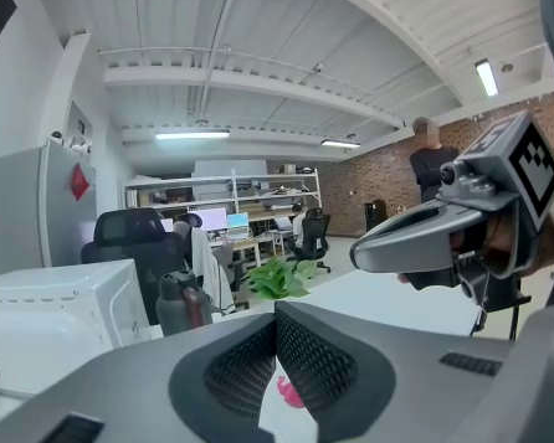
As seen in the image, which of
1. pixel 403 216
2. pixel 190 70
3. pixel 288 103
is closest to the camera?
pixel 403 216

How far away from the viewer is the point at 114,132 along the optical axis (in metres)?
2.228

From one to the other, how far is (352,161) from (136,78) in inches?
201.44

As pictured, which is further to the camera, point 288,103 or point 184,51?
point 288,103

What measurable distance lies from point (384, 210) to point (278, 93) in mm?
3949

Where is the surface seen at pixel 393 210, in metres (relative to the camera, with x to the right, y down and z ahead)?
(3.031, -0.265, 4.442)

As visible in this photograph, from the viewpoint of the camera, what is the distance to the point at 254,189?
12.289ft

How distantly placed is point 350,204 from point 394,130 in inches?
91.76

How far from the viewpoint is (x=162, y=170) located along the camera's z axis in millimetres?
3811

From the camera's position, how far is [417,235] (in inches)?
4.38

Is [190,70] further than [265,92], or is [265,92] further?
[265,92]

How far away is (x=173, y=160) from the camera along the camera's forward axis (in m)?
3.477

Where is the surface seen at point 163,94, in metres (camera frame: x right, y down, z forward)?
(-1.573, -1.741, 2.014)

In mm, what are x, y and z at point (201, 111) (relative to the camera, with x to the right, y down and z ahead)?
(-1127, -1654, 2417)

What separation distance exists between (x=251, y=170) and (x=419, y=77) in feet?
12.316

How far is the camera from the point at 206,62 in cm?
163.8

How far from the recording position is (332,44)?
1558mm

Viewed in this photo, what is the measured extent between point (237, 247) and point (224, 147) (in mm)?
2399

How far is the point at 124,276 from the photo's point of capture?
374 millimetres

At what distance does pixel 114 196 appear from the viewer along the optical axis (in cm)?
231.2

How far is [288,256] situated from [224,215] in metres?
1.688

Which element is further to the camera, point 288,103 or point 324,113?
point 324,113

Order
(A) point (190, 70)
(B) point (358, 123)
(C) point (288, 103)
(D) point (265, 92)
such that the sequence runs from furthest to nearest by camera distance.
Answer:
(B) point (358, 123) > (C) point (288, 103) > (D) point (265, 92) > (A) point (190, 70)
